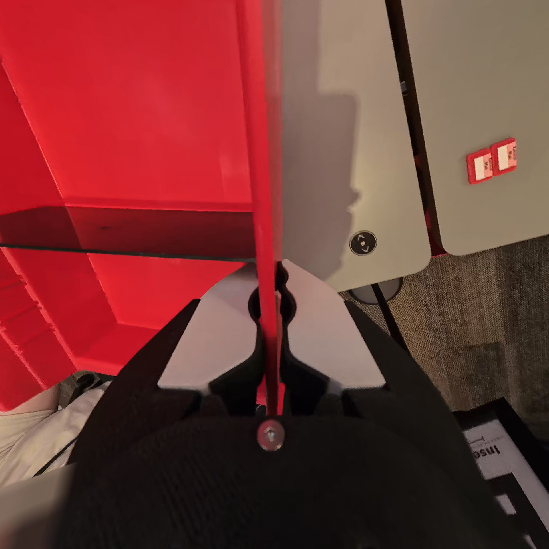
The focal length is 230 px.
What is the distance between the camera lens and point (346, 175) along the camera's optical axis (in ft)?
0.926

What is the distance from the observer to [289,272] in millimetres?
113

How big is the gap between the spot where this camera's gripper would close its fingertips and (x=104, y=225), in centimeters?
11.7

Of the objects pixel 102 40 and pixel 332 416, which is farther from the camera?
pixel 102 40

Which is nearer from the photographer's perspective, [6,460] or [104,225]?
[104,225]

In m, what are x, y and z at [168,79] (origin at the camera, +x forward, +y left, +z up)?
(0.138, 0.063, 0.117)

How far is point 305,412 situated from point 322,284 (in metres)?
0.245

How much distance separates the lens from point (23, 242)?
135 millimetres

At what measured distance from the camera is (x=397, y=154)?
0.862 ft

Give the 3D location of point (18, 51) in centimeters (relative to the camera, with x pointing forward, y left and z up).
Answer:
(14.6, 16.2, 14.2)

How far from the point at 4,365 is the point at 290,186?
0.313m

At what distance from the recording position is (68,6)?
13.0 cm

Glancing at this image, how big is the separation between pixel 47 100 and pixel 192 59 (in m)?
0.111

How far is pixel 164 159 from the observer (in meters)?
0.161

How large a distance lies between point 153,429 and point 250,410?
13.0 centimetres

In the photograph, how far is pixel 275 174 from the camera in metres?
0.100

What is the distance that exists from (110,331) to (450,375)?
1505mm

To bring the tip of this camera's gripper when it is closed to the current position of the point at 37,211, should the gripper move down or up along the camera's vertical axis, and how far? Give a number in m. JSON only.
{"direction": "up", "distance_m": 0.040}

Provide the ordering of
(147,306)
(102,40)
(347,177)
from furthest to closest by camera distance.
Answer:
(347,177) → (147,306) → (102,40)

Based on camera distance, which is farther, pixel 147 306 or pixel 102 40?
pixel 147 306

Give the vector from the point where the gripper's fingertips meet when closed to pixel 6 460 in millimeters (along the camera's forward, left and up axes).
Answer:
(306, 524, -371)

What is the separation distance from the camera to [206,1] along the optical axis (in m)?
0.118

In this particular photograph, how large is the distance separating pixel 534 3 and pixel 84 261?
1.582ft

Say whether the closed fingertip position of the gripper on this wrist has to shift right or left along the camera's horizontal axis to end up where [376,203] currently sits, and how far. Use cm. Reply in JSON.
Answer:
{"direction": "right", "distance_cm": 12.9}

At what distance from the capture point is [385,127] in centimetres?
25.5

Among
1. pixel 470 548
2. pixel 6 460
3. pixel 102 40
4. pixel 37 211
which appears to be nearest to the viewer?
pixel 470 548

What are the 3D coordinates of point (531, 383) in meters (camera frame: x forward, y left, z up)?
(1.103, -1.232, -0.521)
